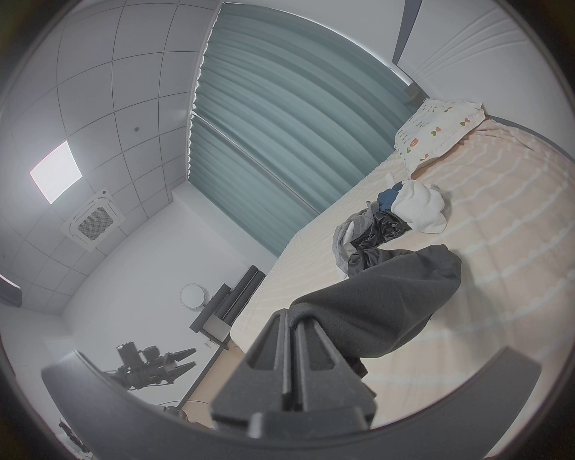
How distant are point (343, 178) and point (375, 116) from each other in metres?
0.72

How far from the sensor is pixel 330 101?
117.4 cm

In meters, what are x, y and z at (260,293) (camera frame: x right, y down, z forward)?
(-0.249, 0.595, 1.384)

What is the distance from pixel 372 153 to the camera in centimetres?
131.7

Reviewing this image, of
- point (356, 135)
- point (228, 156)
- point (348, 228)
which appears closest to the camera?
point (348, 228)

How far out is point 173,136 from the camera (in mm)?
1937

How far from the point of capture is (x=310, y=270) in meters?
0.86

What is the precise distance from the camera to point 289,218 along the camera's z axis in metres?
2.46

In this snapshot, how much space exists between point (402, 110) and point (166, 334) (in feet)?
14.67

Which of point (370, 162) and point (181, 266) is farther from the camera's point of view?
point (181, 266)

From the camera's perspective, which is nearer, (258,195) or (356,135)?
(356,135)

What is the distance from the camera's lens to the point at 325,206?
2.00m

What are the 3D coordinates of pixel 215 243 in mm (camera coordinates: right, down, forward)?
(-1560, 288, 3189)

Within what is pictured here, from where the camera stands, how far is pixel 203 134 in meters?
2.06

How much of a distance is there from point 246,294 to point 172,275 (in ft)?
4.98

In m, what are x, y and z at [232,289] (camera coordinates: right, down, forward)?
(-1.097, 1.183, 2.906)

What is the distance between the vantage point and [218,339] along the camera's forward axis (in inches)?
93.44

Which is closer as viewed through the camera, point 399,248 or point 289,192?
point 399,248

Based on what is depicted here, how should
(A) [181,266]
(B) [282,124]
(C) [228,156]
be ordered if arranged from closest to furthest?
(B) [282,124], (C) [228,156], (A) [181,266]

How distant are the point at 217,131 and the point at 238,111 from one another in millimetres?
518

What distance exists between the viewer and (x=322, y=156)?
5.186 feet

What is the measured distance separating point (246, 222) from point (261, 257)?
81.8 centimetres

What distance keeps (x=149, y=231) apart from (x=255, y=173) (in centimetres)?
263.2
